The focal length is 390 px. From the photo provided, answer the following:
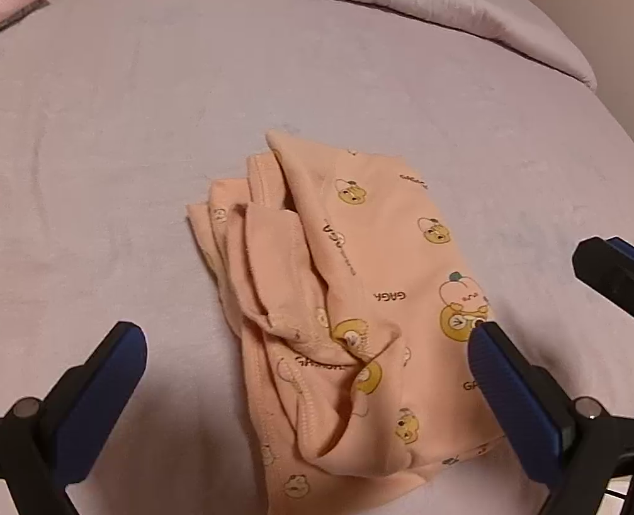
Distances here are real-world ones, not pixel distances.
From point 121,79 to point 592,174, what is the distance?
609 mm

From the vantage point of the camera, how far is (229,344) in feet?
0.70

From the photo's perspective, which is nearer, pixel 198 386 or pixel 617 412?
pixel 198 386

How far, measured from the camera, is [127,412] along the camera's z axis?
0.18m

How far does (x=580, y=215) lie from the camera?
380 mm

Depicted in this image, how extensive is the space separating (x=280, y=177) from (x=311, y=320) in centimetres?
11.5

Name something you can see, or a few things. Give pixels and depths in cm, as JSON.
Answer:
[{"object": "lilac bed", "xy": [59, 182], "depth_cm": 23.6}]

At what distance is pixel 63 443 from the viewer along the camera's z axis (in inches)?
2.31

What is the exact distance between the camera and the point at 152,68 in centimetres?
32.8

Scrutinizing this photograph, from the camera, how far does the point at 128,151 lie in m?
0.27

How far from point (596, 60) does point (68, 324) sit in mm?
1473

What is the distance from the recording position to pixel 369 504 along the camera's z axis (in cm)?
16.9

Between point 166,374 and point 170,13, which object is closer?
point 166,374

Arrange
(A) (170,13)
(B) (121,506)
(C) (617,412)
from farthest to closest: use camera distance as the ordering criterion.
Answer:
(A) (170,13)
(C) (617,412)
(B) (121,506)

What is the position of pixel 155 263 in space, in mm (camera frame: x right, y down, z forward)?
(-99, 5, 224)

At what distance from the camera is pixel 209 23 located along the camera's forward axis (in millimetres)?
402

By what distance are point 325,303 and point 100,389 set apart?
0.14m

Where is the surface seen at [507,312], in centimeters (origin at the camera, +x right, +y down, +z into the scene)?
(15.0, 4.6, 27.9)
